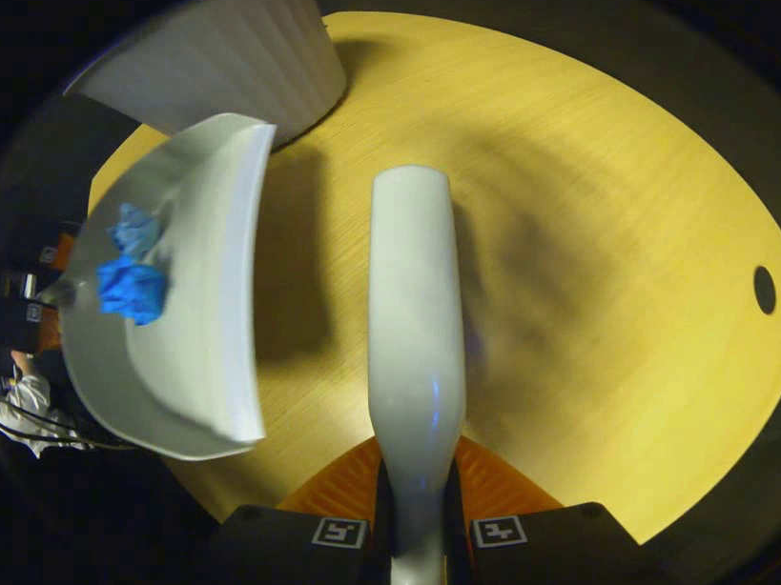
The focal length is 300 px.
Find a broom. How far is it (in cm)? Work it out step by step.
Position in the image: (415, 313)
Edges: (369, 410), (464, 410)
Size in pixels = 464 - 369 = 95 px
True size ≈ 3.1 cm
Distance = focal length · true size / size in pixels = 300 · 3.1 / 95 = 9.8 cm
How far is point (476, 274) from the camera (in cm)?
17.4
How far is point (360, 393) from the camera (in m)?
0.184
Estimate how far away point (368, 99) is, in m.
0.181
